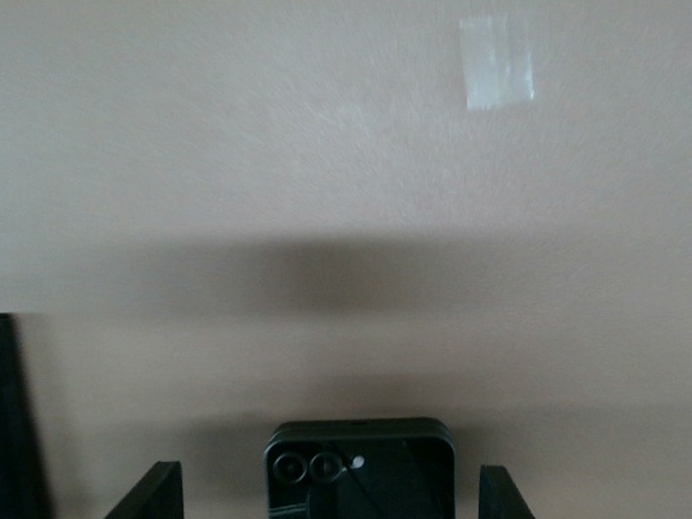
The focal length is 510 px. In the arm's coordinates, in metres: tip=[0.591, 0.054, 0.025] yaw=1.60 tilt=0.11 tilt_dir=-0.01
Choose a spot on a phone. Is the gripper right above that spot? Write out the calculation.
Phone: at (362, 494)
Spot straight below the gripper: (336, 446)
Gap right in the picture ~ 0.008 m
Gap up in the picture ~ -0.019 m
Picture right, in the arm's axes = (cos(yaw), sin(yaw)) = (cos(1.60), sin(1.60)) = (-0.029, 1.000)
Picture up, in the arm's axes = (-sin(yaw), cos(yaw)) = (-1.000, -0.029)
Move = gap right * picture right + gap up * picture up = 0.008 * (-0.029, 1.000) + (-0.019) * (-1.000, -0.029) = (0.019, 0.009) m
Goal = tip + move = (0.591, 0.054) + (0.019, 0.009) = (0.610, 0.063) m
Length of the move = sqrt(0.019**2 + 0.009**2) = 0.021 m
Lined up (within 0.02 m)? 0.021 >= 0.02, so no
